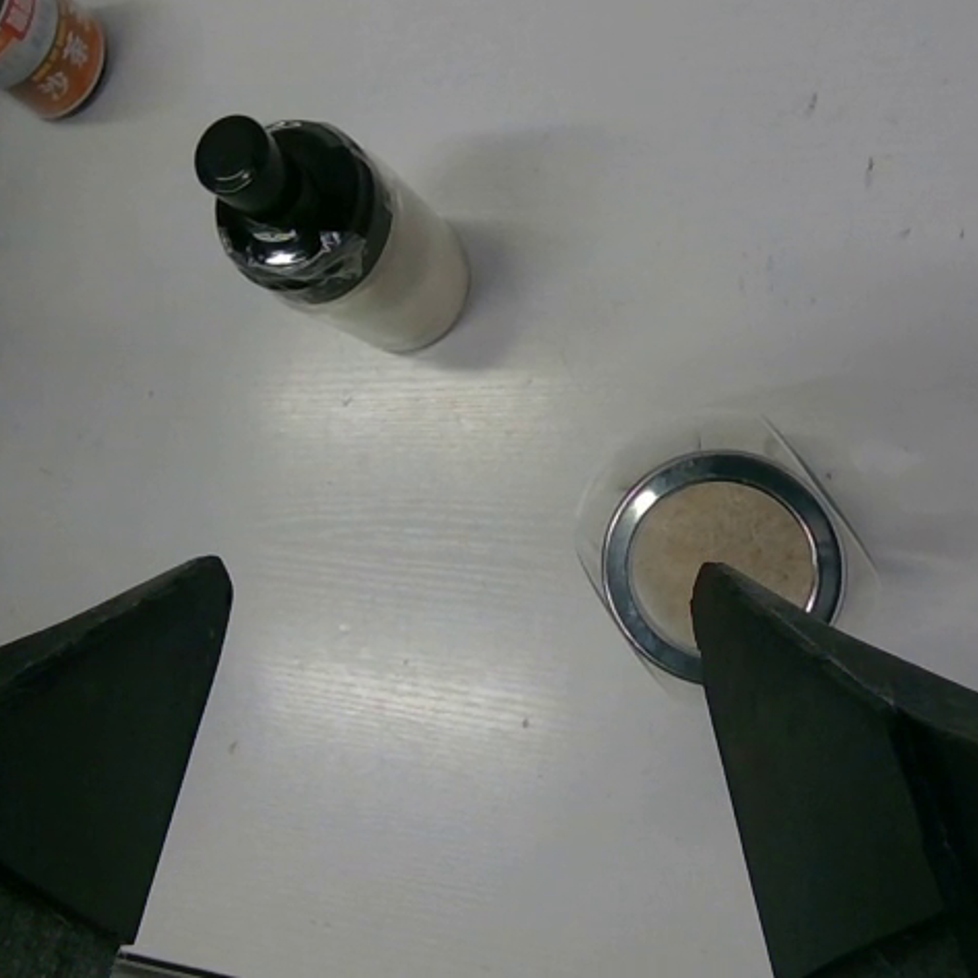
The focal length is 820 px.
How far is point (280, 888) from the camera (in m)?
0.380
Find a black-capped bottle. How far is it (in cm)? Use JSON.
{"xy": [335, 230], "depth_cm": 26.3}
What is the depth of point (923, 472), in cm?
31.2
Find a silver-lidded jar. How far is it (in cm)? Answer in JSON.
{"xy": [5, 32], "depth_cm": 36.6}
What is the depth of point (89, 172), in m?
0.424
